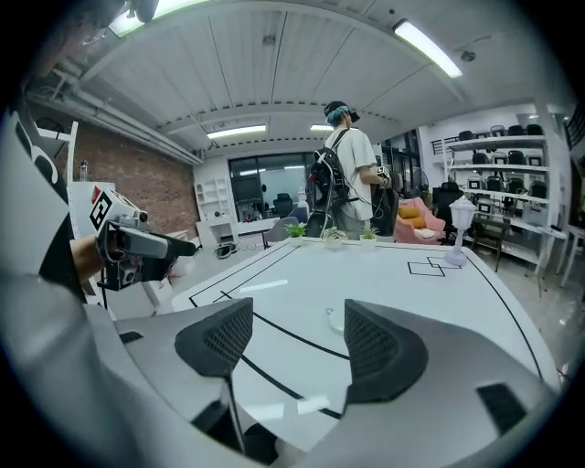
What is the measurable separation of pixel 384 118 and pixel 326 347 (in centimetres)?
459.8

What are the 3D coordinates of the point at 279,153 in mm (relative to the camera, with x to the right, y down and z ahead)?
(-477, -2645, 4177)

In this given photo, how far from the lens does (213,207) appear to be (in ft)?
12.602

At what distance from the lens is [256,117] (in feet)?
8.263

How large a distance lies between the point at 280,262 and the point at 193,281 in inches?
89.89

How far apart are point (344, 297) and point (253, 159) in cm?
482.2

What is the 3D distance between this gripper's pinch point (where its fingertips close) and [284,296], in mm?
214

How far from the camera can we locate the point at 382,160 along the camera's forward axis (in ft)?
16.168

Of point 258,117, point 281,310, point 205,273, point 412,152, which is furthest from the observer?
point 412,152

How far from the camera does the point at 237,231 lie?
13.376ft

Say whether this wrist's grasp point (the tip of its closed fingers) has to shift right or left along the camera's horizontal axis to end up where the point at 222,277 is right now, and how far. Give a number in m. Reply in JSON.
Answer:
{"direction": "left", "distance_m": 0.222}

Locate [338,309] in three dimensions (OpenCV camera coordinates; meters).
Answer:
(0.083, 0.141, 0.228)

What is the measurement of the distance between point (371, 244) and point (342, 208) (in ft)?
1.643

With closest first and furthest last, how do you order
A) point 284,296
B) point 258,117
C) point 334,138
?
1. point 284,296
2. point 334,138
3. point 258,117

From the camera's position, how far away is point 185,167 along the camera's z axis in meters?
3.187

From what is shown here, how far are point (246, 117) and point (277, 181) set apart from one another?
219.4 cm

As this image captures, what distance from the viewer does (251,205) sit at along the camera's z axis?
14.591 ft

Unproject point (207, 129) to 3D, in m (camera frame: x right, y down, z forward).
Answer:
(-2.036, -2.437, 2.466)

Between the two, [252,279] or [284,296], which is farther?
[252,279]

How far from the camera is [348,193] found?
83.7 cm

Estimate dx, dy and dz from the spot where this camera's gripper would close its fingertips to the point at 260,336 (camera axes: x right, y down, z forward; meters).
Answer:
(-0.049, 0.125, 0.093)

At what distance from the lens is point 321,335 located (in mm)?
190

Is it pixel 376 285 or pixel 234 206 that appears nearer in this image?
pixel 376 285

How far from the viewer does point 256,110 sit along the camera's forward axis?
6.824 ft

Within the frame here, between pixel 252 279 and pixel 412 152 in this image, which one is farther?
pixel 412 152

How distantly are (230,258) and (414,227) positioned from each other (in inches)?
128.13

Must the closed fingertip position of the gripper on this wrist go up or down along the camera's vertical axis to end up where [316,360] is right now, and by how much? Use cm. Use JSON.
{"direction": "down", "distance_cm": 12.6}
